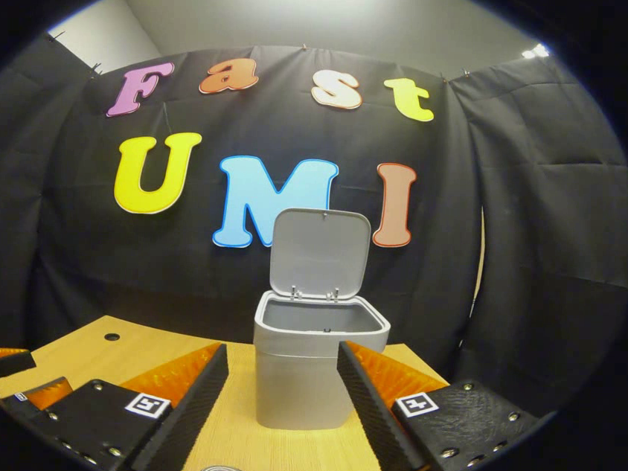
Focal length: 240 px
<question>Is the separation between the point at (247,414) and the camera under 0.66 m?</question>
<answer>Yes.</answer>
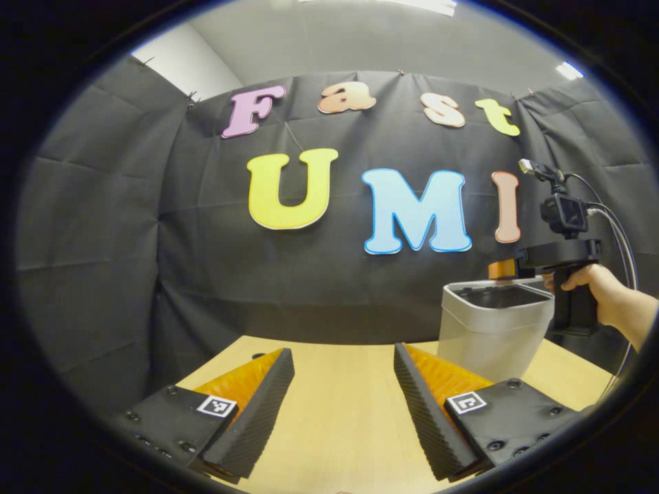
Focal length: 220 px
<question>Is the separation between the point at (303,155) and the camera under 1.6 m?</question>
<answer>Yes.</answer>
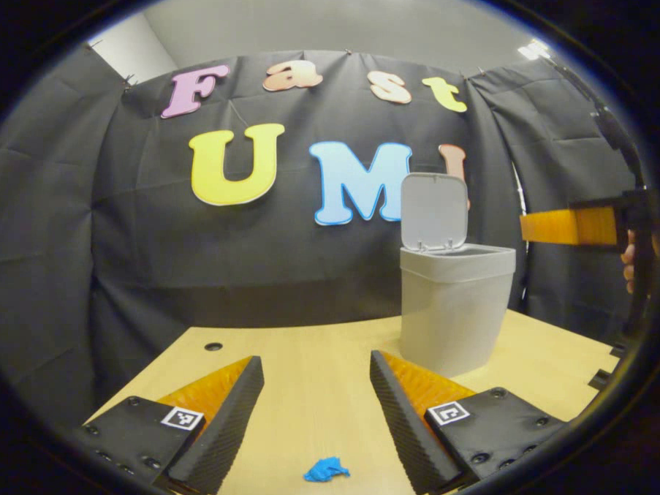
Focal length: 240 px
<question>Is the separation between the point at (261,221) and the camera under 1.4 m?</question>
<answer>Yes.</answer>
